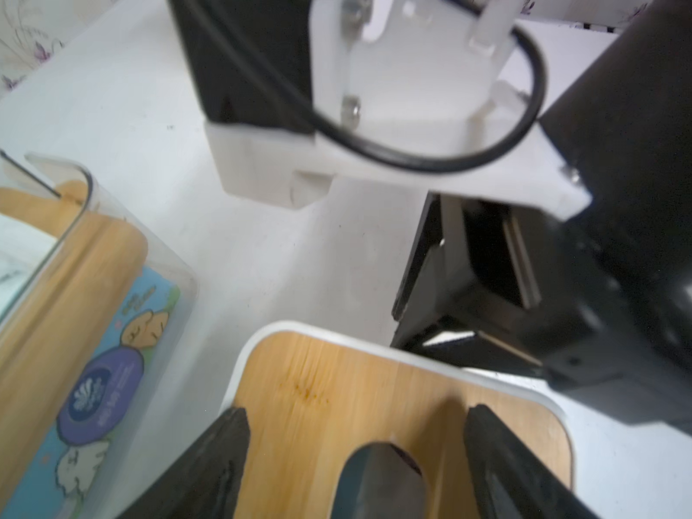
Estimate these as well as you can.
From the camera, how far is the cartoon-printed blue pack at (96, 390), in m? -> The cartoon-printed blue pack at (96, 390) sits about 0.166 m away.
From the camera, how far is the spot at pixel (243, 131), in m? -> The spot at pixel (243, 131) sits about 0.061 m away.
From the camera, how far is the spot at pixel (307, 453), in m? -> The spot at pixel (307, 453) sits about 0.096 m away.
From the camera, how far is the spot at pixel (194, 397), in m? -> The spot at pixel (194, 397) sits about 0.200 m away.
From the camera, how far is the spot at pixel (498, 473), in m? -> The spot at pixel (498, 473) sits about 0.074 m away.
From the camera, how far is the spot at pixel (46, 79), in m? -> The spot at pixel (46, 79) sits about 0.345 m away.
